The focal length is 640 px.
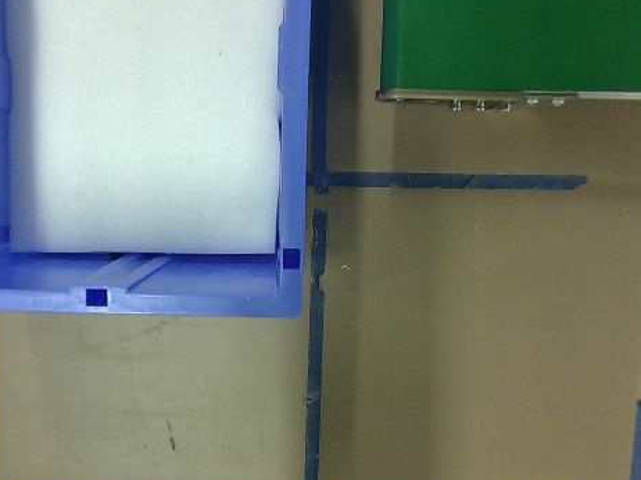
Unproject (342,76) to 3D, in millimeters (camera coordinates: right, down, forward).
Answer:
(14, -109, 438)

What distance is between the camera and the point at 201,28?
39.9cm

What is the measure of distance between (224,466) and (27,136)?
0.264 meters

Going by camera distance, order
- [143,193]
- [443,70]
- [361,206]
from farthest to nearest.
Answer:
[361,206], [143,193], [443,70]

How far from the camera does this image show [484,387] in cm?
46.0

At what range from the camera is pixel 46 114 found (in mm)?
396

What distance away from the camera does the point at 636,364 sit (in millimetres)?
463

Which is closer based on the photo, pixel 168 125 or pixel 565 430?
pixel 168 125

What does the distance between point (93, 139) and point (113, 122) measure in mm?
16

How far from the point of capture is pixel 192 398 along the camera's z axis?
0.451 metres

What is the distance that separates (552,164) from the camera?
1.473 ft

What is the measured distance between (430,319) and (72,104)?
27.7 cm

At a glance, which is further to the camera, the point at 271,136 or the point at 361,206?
the point at 361,206

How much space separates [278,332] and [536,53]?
0.239m

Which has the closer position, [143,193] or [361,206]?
[143,193]

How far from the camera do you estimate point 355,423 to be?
1.501 ft

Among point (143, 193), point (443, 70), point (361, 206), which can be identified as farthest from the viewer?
point (361, 206)

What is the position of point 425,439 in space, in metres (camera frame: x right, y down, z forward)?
(0.075, 0.143, 0.461)

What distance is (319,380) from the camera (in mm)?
454

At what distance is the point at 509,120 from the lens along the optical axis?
44.5cm

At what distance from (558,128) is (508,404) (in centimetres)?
19.4

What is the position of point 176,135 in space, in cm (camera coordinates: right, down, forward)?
(-9.0, -6.6, 40.2)

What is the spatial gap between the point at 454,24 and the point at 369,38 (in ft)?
0.267
